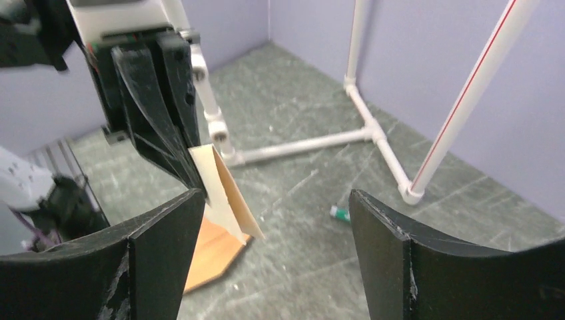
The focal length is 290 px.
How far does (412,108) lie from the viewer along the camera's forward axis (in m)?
0.728

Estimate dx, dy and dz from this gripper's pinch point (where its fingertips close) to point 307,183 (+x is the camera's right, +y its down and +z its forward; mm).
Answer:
(51, 38, 515)

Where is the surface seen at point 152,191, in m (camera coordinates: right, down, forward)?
(-0.314, 0.075, 0.668)

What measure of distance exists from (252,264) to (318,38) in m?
0.650

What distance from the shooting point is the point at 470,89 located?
375 mm

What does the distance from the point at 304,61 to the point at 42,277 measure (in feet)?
3.170

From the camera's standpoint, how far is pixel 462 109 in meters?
0.401

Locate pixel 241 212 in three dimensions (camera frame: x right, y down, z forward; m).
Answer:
(-0.032, 0.037, 0.200)

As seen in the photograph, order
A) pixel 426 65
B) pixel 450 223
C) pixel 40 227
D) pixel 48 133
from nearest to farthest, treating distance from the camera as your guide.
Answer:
pixel 40 227 → pixel 450 223 → pixel 426 65 → pixel 48 133

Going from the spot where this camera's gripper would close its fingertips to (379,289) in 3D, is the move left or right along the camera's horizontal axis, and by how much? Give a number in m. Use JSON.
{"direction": "right", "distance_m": 0.039}

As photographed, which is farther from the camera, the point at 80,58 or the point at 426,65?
the point at 80,58

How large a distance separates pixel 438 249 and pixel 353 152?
0.660 meters

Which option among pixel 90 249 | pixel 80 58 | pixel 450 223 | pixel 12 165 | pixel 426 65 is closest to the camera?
pixel 90 249

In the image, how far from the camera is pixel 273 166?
69.7cm

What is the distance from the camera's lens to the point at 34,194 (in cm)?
47.3

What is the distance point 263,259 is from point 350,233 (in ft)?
0.599

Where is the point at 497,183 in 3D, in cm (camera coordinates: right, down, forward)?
(47.4, 5.5, 64.8)

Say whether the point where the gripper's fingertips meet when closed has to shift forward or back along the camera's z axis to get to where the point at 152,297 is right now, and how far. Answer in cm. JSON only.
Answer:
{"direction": "back", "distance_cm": 5.5}

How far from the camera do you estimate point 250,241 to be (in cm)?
58.7

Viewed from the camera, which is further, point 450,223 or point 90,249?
point 450,223

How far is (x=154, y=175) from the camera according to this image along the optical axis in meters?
0.694

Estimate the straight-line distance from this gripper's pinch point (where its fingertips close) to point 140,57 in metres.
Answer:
0.132

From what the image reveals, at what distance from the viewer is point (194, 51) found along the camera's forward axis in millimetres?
443

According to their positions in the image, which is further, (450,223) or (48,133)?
(48,133)

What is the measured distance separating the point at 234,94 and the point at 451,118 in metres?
0.607

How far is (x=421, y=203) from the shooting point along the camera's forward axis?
24.60 inches

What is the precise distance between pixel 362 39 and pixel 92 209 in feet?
2.460
